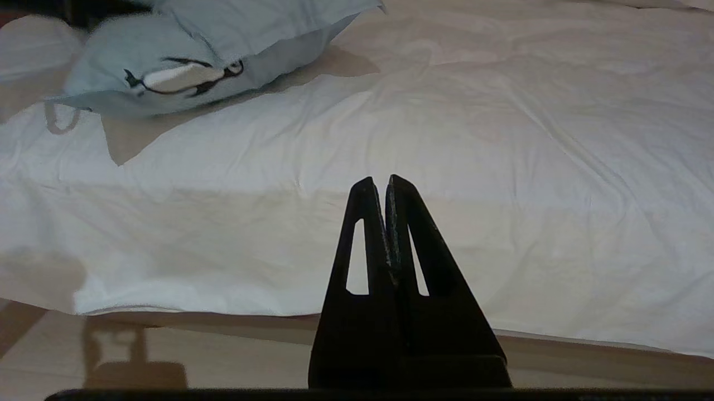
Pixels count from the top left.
- Quick check: how far is the pillow near [184, 67] from the white duvet near [474, 140]? Use centimeters. Answer in a sentence.
- Between the pillow near [184, 67] and the white duvet near [474, 140], the distance is 31.6 cm.
- How far is the surface at [230, 243] to the surface at [268, 243]? Use centimeters. Answer in a sentence.
- Between the surface at [230, 243] and the surface at [268, 243], the distance is 5.1 cm.
- Which one's nearer, the surface at [517, 332] or the pillow near [184, 67]? Answer in a sentence.
- In the comparison between the surface at [517, 332] and the pillow near [184, 67], the closer to the camera is the pillow near [184, 67].
- In this picture, how far from the camera is the white duvet near [474, 140]? Use centimeters. Answer in a sentence.
- Seen from the camera, the white duvet near [474, 140] lies at a depth of 40.5 cm.
- For my depth test, please say which of the surface at [268, 243] and the surface at [145, 379] is the farther object. Answer in a sentence.
- Of the surface at [268, 243] and the surface at [145, 379], the one with the larger depth is the surface at [145, 379].
